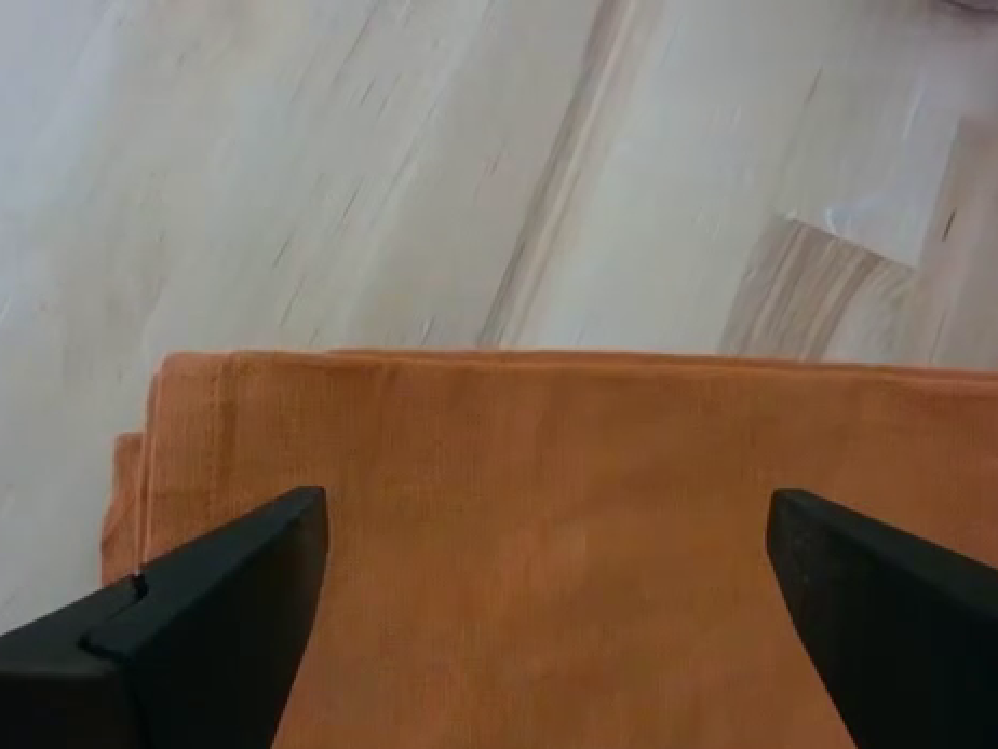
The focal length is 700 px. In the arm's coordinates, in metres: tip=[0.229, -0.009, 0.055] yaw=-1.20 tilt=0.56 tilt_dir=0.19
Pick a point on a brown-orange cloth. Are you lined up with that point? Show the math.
Brown-orange cloth: at (612, 497)
Spot straight below the gripper: (509, 522)
Offset right in the picture ~ 0.024 m
Offset up in the picture ~ 0.006 m
Picture right, in the arm's axes = (cos(yaw), sin(yaw)) = (cos(-1.20), sin(-1.20)) = (0.362, -0.932)
Picture up, in the arm's axes = (-sin(yaw), cos(yaw)) = (0.932, 0.362)
Move = offset right * picture right + offset up * picture up = 0.024 * (0.362, -0.932) + 0.006 * (0.932, 0.362) = (0.014, -0.020) m
Target = tip + move = (0.229, -0.009) + (0.014, -0.020) = (0.243, -0.029) m
Length of the move = sqrt(0.014**2 + (-0.020)**2) = 0.024 m
Lined up (within 0.02 m)? 0.024 >= 0.02, so no
